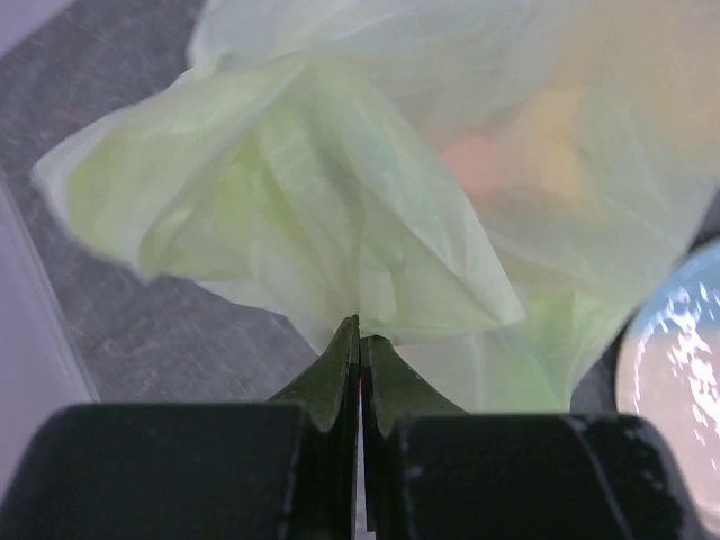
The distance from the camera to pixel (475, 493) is 1.2 in.
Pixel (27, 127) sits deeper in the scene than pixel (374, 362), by 11.5 in.
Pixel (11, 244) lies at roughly 16.2 in from the camera.
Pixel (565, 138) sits 12.1 in from the camera.
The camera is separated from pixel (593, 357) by 11.7 in.
